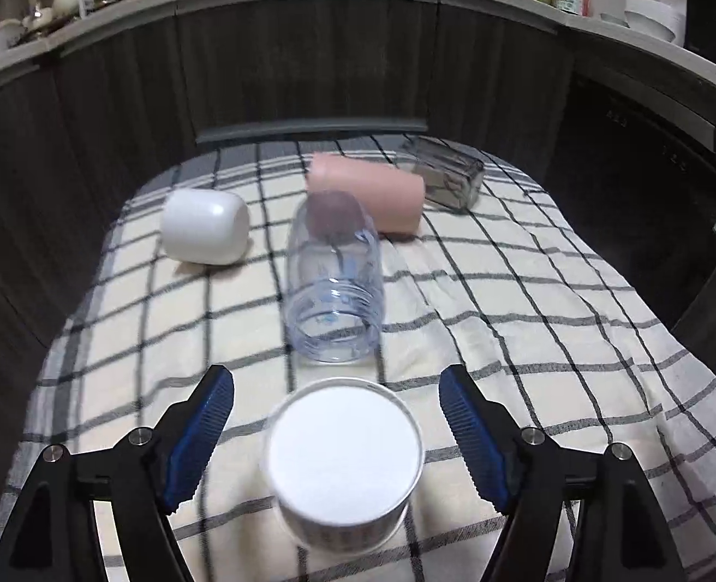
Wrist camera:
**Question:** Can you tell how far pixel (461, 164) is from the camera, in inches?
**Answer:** Approximately 13.6 inches.

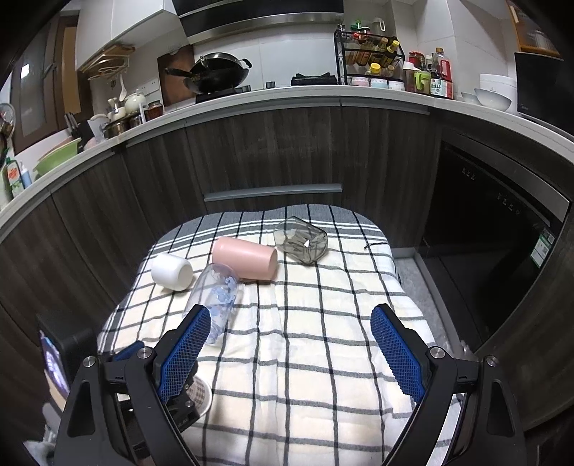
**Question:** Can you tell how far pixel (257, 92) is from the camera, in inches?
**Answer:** Approximately 24.3 inches.

